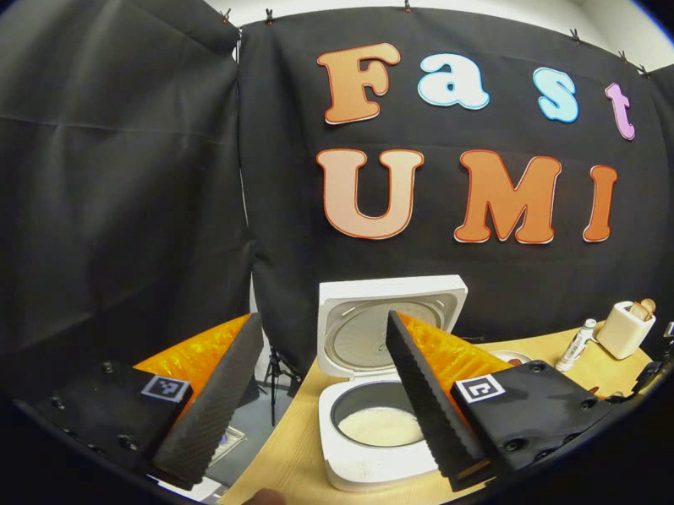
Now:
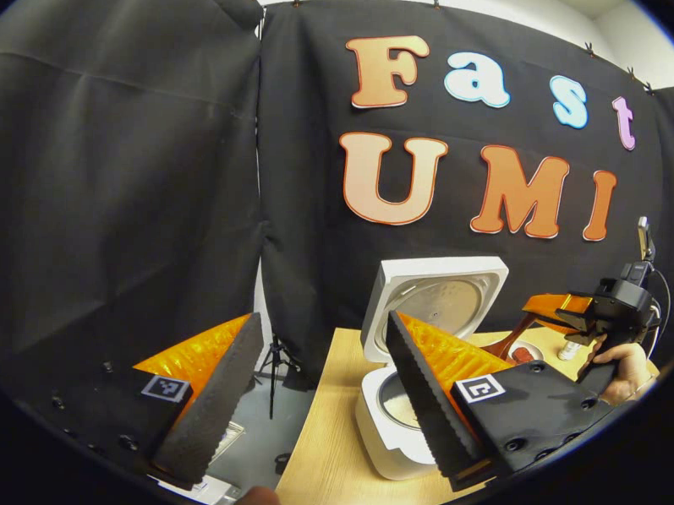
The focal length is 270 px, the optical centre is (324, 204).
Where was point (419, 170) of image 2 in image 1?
[396, 182]
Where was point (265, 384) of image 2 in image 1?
[267, 393]
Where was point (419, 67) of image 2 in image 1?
[390, 75]
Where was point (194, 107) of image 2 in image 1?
[169, 139]
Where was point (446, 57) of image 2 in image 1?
[419, 62]
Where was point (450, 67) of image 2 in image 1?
[423, 72]
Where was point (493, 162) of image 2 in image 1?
[474, 168]
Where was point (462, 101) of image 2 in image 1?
[438, 107]
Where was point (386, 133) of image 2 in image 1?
[360, 147]
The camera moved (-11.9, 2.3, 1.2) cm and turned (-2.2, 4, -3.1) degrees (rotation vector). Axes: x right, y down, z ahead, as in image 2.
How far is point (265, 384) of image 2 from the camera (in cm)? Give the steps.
Same point in image 1: (267, 393)
Lens distortion: too large to triangulate
Estimated depth ≈ 106.7 cm
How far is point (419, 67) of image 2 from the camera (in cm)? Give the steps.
Same point in image 1: (390, 75)
Lens distortion: too large to triangulate
Estimated depth ≈ 70.9 cm
